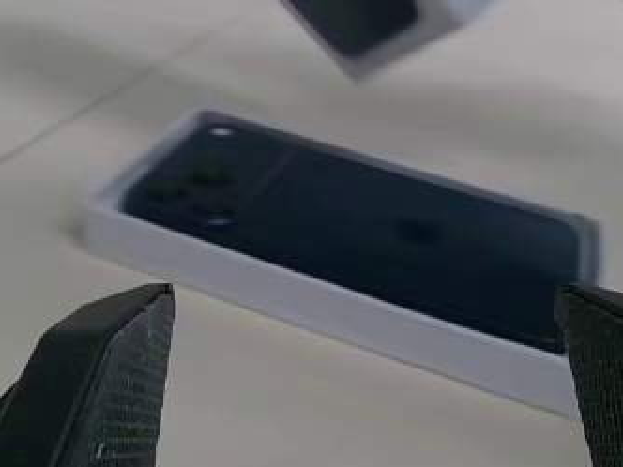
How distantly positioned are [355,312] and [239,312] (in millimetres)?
40

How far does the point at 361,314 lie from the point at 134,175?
9.6cm

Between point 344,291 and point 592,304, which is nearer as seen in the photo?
point 592,304

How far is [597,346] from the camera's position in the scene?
0.092 meters

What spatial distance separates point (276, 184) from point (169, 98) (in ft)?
0.391

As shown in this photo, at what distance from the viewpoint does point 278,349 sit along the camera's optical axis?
22.9 centimetres

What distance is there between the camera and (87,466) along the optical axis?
0.066 metres

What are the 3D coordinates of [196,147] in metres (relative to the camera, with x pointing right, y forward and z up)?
(-0.044, 0.280, 0.033)

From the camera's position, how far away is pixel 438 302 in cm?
22.4

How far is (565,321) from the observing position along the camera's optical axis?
103 mm

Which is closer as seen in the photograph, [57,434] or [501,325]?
[57,434]

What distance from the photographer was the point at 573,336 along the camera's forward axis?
0.330ft

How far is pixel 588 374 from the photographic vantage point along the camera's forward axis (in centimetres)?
9.6

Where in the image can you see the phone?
(357, 222)

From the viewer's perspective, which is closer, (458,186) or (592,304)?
(592,304)

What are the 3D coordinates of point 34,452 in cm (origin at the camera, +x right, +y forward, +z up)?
(-2.4, 6.3, -1.9)

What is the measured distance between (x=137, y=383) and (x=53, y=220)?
0.197 m

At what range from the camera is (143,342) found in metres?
0.087
